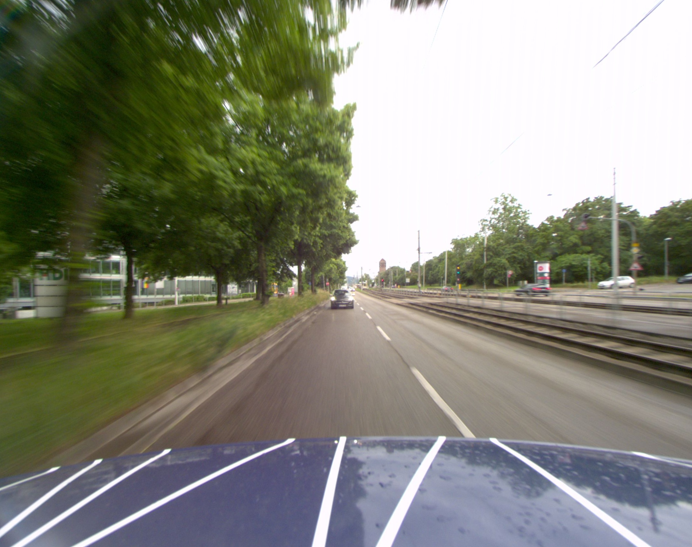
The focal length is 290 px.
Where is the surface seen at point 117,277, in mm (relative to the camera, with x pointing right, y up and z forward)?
(-42866, -769, 54492)

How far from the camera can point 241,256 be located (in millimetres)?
24944

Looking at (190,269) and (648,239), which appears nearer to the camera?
(190,269)

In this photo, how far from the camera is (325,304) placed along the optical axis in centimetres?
2777

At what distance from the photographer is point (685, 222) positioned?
151 feet

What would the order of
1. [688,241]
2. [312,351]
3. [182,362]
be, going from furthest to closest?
[688,241], [312,351], [182,362]

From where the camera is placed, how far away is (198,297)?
177 feet

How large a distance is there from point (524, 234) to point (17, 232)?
2752 inches

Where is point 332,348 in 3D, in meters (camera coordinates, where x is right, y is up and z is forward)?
(-0.37, -2.07, 7.99)

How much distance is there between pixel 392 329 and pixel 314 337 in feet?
9.15

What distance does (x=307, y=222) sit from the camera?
1454 centimetres

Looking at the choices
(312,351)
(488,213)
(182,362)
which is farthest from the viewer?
(488,213)

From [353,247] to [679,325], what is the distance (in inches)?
785

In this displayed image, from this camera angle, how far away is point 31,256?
13746 mm

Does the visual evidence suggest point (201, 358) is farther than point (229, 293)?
No

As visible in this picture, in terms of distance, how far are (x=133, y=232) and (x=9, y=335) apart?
6.81 m

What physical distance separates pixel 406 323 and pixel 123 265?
6797 cm

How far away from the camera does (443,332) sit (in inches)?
369

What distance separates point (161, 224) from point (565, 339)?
13.8 metres

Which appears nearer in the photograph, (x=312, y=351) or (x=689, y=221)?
(x=312, y=351)

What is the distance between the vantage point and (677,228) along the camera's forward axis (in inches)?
1812

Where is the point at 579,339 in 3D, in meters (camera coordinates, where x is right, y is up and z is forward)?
(6.55, -1.85, 8.19)

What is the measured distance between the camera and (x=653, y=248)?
165ft
